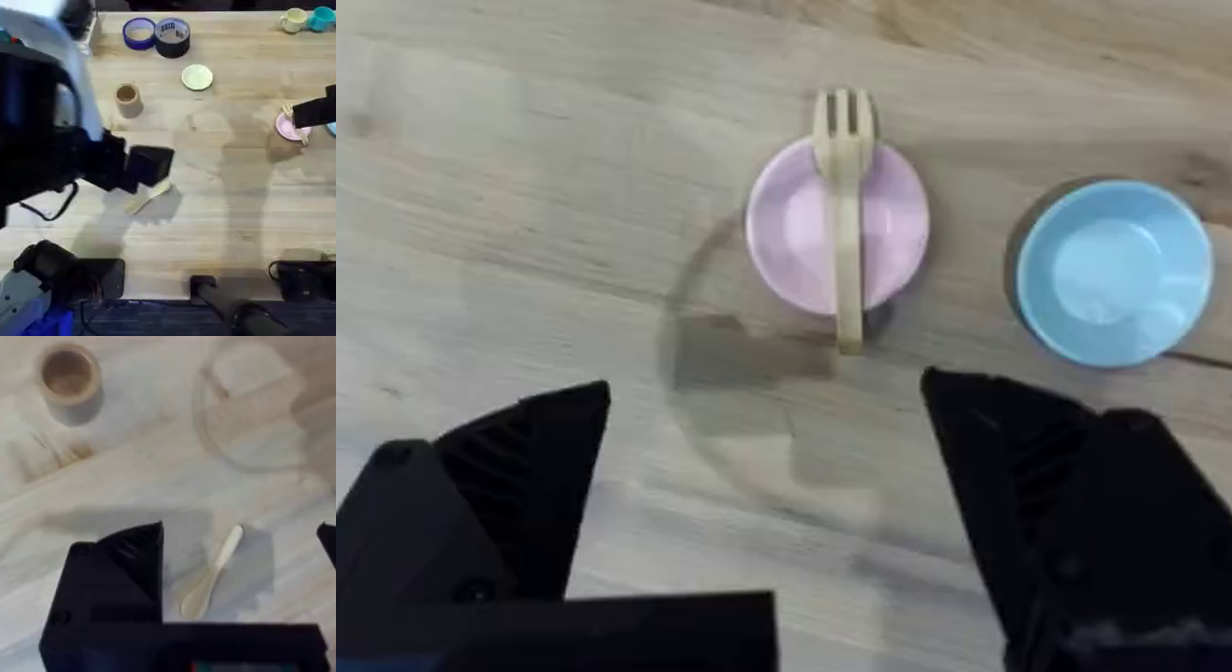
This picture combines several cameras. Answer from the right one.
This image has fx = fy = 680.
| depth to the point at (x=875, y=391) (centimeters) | 32.1 |
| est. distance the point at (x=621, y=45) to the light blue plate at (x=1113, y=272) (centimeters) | 23.7 |
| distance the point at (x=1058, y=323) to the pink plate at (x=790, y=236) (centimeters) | 12.3 |
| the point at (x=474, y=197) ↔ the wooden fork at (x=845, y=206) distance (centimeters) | 17.3 |
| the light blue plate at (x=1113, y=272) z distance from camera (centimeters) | 29.7 |
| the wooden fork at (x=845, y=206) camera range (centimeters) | 29.8 |
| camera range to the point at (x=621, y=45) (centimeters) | 29.9 |
